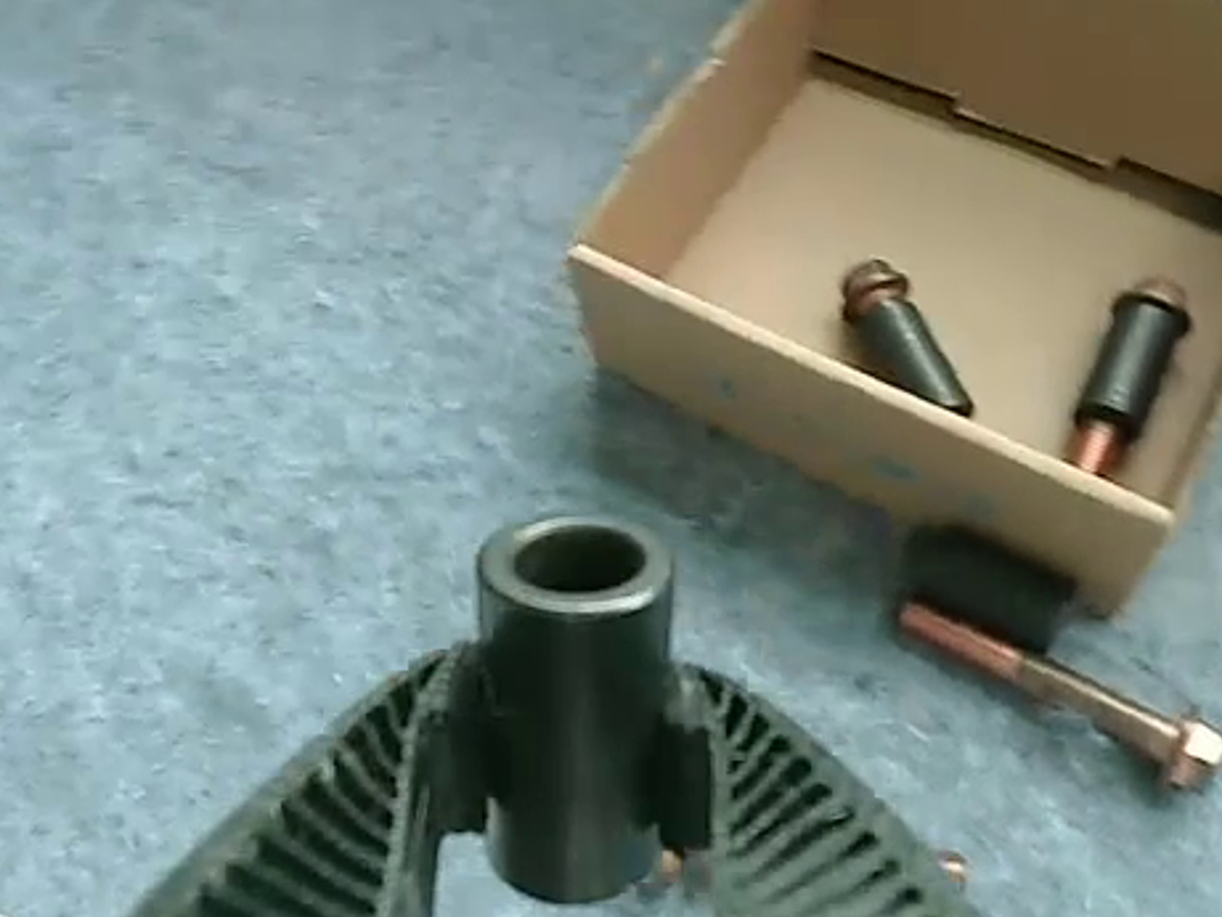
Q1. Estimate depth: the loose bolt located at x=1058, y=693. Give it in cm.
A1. Approx. 26.9 centimeters.

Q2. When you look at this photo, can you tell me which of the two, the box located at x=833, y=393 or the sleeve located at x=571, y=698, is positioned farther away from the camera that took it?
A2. The box.

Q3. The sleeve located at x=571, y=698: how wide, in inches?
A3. Approx. 0.9 inches.

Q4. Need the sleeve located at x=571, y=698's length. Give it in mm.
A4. Approx. 38 millimeters.

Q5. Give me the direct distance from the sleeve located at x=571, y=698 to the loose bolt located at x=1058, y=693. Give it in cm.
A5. Approx. 19.3 centimeters.

